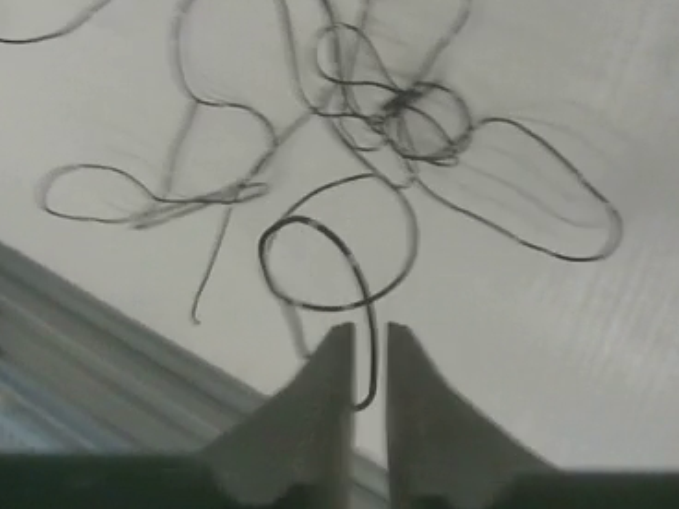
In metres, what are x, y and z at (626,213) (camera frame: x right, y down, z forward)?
(0.109, -0.016, 0.268)

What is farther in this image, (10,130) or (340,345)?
(10,130)

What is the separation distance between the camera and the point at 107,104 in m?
0.384

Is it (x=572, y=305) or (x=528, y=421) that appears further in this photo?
(x=528, y=421)

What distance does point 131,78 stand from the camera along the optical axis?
1.218 feet

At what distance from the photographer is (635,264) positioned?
27.1 centimetres

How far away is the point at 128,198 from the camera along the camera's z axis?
39.6 cm

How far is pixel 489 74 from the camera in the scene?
0.918 feet

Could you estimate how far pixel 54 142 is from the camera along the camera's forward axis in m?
0.414

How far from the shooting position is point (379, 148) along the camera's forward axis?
31.2 cm

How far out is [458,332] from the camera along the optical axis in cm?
31.7

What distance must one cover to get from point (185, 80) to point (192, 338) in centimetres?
14.0

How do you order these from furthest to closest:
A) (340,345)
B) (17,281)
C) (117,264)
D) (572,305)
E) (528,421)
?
(17,281), (117,264), (528,421), (572,305), (340,345)

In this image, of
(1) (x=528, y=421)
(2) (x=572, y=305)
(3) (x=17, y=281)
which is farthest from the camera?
(3) (x=17, y=281)

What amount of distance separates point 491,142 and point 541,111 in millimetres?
23

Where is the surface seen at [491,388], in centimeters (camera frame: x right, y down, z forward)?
(6.8, 5.9, 31.6)

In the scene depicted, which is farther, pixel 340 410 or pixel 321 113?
pixel 321 113

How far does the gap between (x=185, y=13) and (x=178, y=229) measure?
0.109 metres

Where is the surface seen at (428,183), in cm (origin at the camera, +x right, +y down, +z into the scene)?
(3.8, -3.0, 30.5)

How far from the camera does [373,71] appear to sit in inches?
11.95

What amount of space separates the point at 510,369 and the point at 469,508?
0.279 meters

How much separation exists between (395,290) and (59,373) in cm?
25.7

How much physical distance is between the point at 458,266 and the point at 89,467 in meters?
0.281
